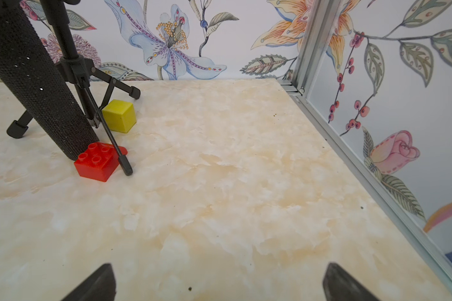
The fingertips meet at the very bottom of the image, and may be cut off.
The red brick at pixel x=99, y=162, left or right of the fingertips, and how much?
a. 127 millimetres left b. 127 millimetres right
a
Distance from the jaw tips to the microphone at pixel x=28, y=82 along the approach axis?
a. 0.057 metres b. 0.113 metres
b
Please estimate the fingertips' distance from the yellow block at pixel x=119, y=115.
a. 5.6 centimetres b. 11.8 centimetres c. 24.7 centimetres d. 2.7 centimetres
c
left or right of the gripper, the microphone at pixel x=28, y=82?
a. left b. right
a
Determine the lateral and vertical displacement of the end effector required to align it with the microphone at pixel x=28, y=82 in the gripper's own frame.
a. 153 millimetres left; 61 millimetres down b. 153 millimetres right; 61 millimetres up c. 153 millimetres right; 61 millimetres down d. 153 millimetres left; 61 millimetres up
d
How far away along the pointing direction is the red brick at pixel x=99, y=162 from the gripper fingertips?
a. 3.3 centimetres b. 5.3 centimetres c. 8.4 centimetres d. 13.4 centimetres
d
